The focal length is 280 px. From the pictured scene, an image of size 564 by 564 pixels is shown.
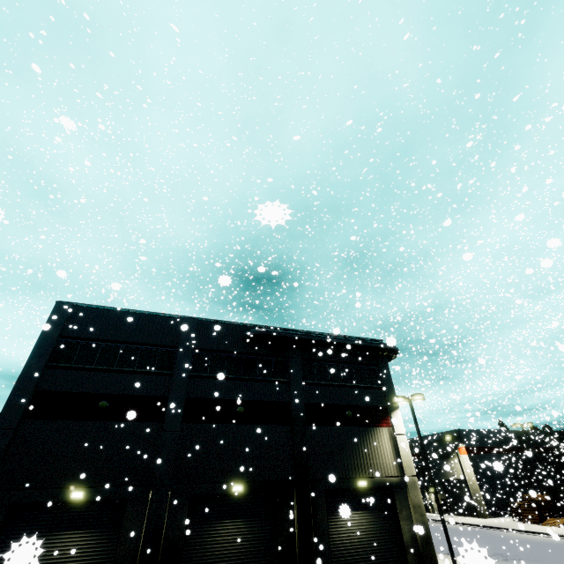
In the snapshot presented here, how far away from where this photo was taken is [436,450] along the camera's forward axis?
4800 centimetres

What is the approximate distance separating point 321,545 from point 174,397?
35.2ft

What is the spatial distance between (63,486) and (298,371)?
14328mm

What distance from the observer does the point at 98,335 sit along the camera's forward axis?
18266mm

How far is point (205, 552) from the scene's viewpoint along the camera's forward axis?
14.4 m

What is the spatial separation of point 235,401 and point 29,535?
35.8ft

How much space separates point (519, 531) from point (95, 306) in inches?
1823

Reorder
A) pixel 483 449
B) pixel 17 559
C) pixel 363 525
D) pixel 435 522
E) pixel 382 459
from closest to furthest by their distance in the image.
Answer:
pixel 17 559, pixel 363 525, pixel 382 459, pixel 435 522, pixel 483 449

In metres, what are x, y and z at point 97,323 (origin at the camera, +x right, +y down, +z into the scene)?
(-12.20, 2.77, 18.64)

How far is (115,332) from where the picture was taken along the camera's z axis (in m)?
18.7

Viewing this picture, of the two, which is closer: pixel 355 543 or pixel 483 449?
pixel 355 543

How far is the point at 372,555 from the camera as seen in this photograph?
1656 cm

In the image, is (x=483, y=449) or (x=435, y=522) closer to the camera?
(x=435, y=522)

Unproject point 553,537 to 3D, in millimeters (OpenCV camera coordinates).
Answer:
(6153, 5774, 6383)

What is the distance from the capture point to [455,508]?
43.5m

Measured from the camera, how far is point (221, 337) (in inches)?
821

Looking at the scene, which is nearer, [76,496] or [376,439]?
[76,496]

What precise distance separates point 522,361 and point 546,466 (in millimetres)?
49228

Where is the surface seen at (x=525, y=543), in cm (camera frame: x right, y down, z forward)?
(2179, 2337, 2522)

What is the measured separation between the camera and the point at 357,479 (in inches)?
720

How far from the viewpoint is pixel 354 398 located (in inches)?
844

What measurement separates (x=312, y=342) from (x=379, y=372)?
6.70 m

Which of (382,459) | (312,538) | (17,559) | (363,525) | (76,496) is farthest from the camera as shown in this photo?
(382,459)
